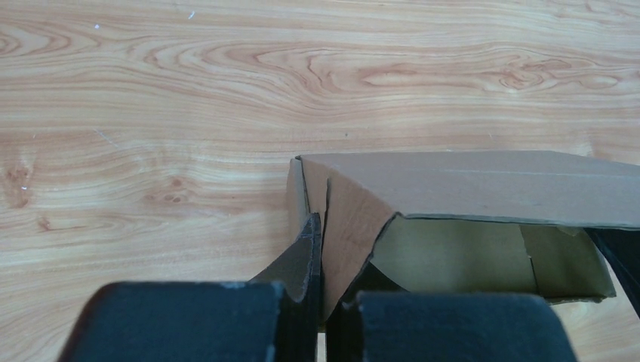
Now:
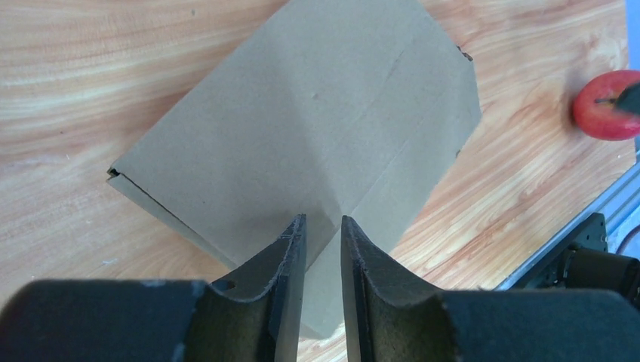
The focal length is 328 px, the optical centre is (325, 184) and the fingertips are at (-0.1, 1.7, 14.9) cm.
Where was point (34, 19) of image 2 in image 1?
[248, 126]
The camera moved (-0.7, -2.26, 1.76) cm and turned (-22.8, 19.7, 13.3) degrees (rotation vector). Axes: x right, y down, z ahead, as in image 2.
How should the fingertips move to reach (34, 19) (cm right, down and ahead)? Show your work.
Match in image 1: (248, 126)
Lens distortion: small, but the point shifts too little to triangulate reliably
Depth ≈ 15.1 cm
Right of the camera ≈ -13.6 cm
Down from the camera ≈ -7.7 cm
Offset = (right, down, depth) − fingertips = (-13.6, -7.7, 15.1) − (-0.1, 1.7, 14.9) = (-13.5, -9.4, 0.2) cm
Would the fingertips close on that exact spot? no
